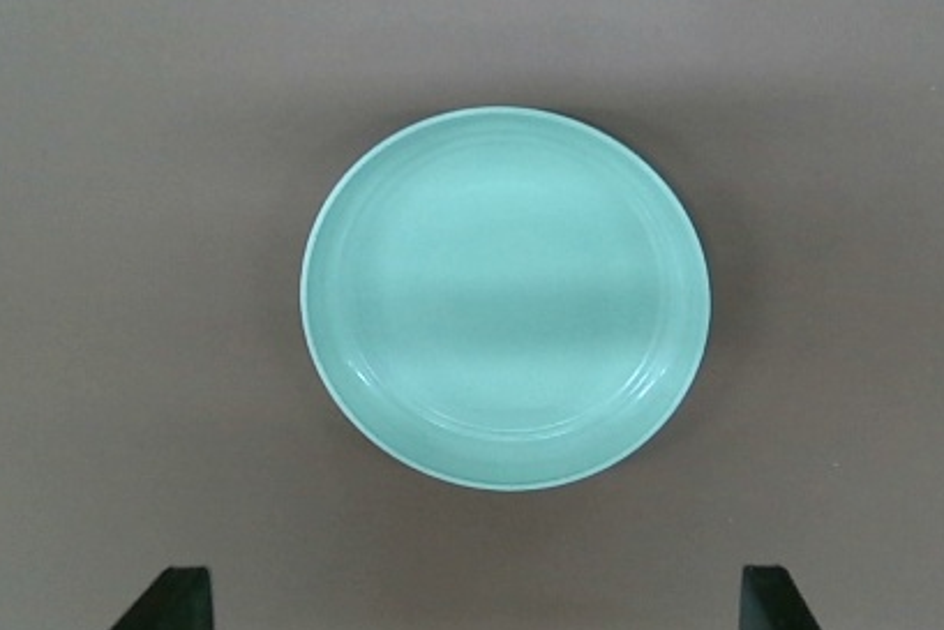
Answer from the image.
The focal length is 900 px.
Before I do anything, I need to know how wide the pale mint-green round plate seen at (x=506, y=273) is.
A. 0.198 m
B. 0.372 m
A.
